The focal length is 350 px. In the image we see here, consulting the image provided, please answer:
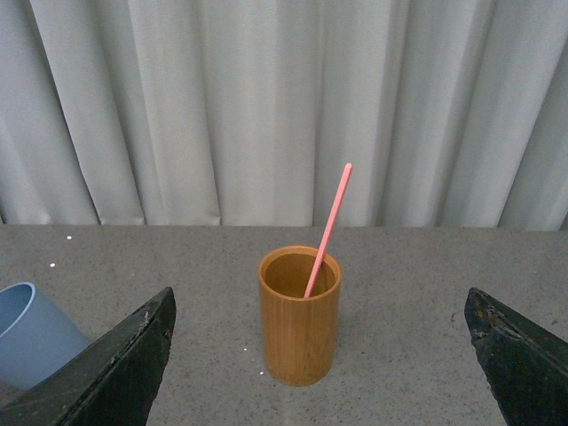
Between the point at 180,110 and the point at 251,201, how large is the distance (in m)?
0.200

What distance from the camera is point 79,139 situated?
559 mm

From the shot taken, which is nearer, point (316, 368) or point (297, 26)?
point (316, 368)

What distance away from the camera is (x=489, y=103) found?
1.923 feet

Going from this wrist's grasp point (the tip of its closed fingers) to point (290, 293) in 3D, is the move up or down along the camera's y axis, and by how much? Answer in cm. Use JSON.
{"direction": "down", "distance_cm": 6.4}

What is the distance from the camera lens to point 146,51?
488mm

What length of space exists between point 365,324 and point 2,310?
404 millimetres

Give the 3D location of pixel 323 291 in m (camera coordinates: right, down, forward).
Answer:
(0.042, 0.080, 0.380)

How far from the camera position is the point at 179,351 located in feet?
1.374

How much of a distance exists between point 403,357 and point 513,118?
42.5 centimetres

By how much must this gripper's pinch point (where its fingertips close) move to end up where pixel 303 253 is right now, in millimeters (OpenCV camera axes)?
(13, 16, 277)

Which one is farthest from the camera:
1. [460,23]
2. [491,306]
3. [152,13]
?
[460,23]

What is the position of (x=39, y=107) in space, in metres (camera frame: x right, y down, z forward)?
(-0.381, -0.171, 0.544)

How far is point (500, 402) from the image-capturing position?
8.6cm

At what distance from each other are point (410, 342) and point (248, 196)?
36.1 cm

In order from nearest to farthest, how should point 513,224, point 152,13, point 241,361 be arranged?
point 241,361 < point 152,13 < point 513,224

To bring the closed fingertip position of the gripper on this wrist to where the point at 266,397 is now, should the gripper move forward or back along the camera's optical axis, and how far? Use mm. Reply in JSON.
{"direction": "forward", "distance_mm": 269}

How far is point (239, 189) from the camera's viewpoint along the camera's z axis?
641 millimetres

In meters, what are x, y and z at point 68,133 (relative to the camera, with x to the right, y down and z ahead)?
(-0.355, -0.138, 0.577)

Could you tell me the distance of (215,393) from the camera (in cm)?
37.2

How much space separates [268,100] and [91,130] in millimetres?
282

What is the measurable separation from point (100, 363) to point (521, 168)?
2.435 ft

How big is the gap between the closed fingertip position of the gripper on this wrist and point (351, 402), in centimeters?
31.9

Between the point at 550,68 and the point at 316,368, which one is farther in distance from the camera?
the point at 550,68

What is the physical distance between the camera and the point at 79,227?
0.651 metres

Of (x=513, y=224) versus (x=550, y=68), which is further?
(x=513, y=224)

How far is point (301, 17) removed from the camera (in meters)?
0.481
